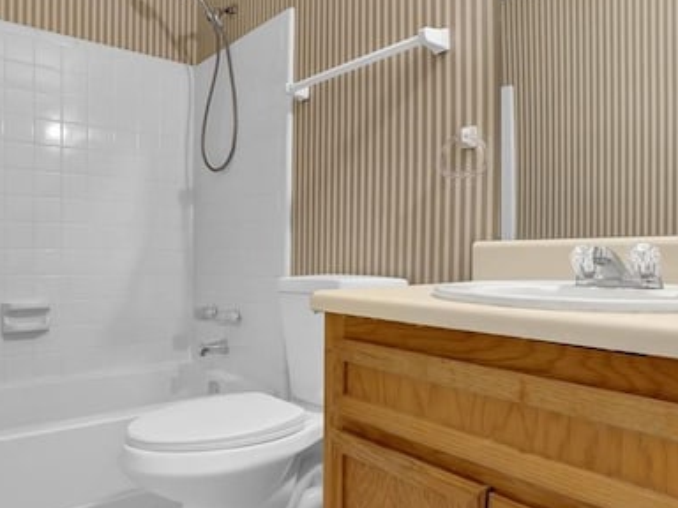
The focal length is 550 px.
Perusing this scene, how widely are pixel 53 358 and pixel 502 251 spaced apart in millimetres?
1809

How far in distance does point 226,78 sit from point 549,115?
1491mm

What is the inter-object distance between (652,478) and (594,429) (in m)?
0.07

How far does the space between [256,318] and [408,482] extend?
1366 mm

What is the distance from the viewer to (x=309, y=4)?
6.50 feet

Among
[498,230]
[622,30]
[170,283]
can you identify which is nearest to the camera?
[622,30]

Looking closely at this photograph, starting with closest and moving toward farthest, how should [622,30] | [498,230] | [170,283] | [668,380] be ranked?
[668,380] < [622,30] < [498,230] < [170,283]

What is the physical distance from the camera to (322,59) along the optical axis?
1.93 m

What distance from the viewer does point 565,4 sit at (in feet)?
4.26

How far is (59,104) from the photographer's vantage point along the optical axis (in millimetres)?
2213

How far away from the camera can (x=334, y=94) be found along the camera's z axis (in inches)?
73.6

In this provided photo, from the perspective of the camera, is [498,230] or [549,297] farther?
[498,230]

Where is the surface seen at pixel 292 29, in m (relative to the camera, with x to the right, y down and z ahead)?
(-0.17, -0.82, 2.04)

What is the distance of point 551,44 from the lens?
1.32 m

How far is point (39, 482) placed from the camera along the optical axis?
5.19 feet

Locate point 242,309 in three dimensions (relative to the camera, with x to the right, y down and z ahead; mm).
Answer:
(-395, 228, 2228)

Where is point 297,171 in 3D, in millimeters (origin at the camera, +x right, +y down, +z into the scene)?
(-154, -297, 2015)

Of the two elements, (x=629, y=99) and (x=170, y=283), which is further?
(x=170, y=283)

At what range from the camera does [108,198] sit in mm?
2328

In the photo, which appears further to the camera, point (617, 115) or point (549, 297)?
point (617, 115)

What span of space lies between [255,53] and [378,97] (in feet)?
2.43

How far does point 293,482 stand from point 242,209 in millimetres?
1142

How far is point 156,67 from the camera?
2485 mm
